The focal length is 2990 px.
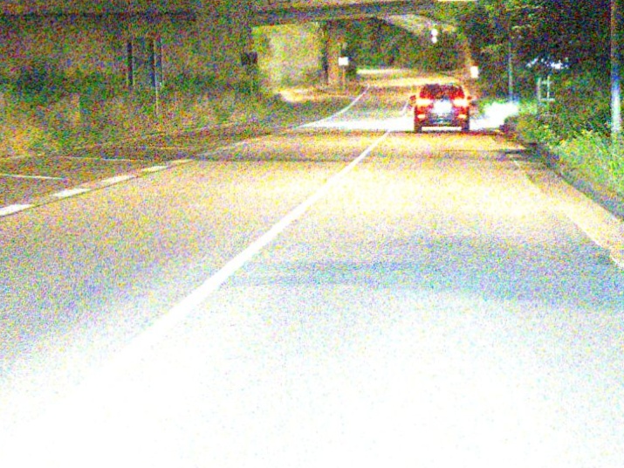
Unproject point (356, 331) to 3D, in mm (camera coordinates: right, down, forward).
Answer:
(277, 596, 18533)

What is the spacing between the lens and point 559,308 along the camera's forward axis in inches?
816

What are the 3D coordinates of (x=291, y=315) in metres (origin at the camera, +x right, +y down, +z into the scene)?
(-0.13, 0.53, 19.87)

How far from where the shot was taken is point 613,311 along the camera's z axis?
801 inches

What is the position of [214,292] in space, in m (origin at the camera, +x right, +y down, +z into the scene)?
(-0.71, 0.43, 21.80)

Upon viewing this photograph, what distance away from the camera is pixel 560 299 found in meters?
21.8

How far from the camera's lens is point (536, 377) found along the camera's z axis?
1571 cm

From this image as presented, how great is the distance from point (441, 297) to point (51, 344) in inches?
186

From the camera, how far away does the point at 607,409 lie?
14276 mm

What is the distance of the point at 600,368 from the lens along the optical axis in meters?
16.4

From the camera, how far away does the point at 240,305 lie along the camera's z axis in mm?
20799

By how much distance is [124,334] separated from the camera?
59.9 feet

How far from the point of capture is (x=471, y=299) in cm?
2117
